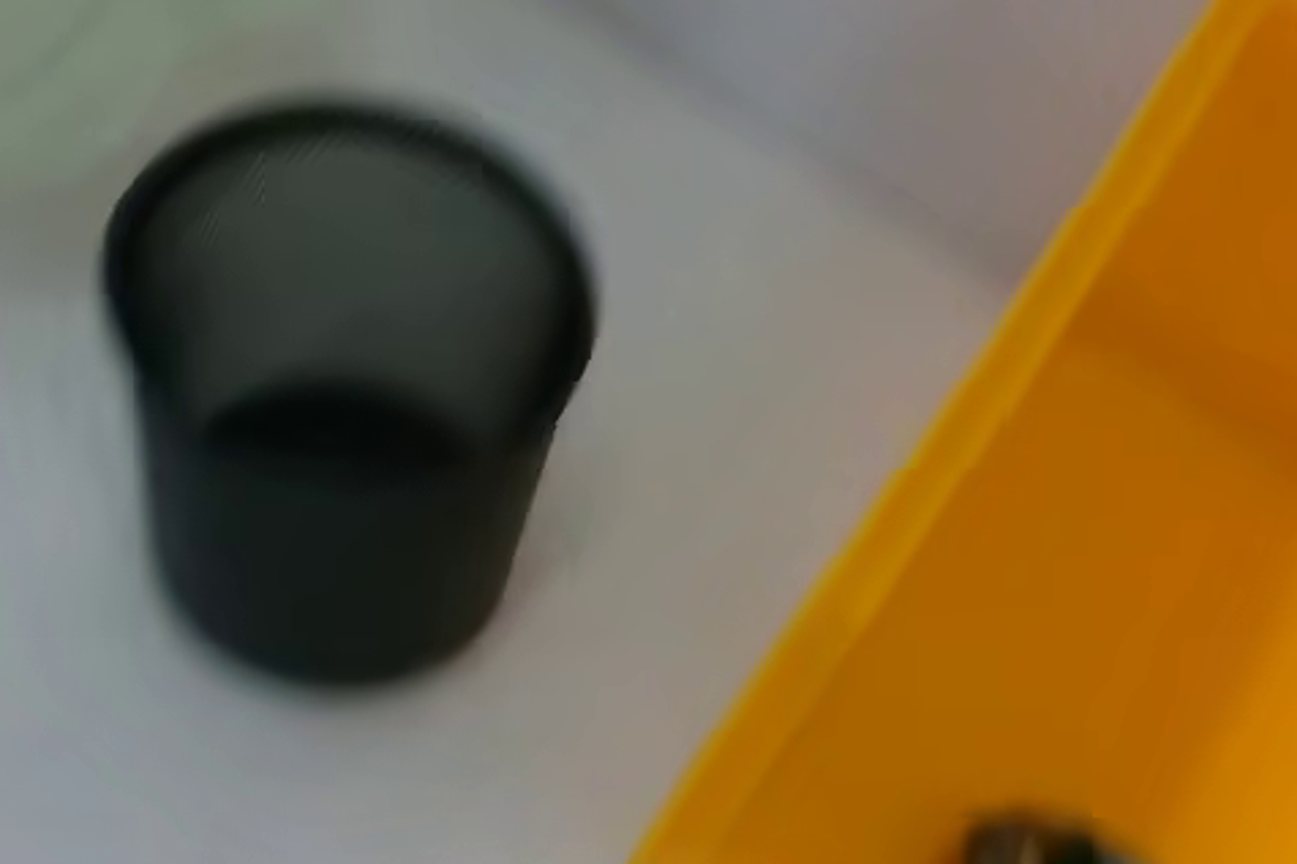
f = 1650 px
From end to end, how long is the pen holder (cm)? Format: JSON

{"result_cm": 11.5}

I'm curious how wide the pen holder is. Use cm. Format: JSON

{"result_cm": 7.9}

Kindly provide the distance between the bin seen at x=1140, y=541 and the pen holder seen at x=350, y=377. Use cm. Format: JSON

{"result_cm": 19.5}

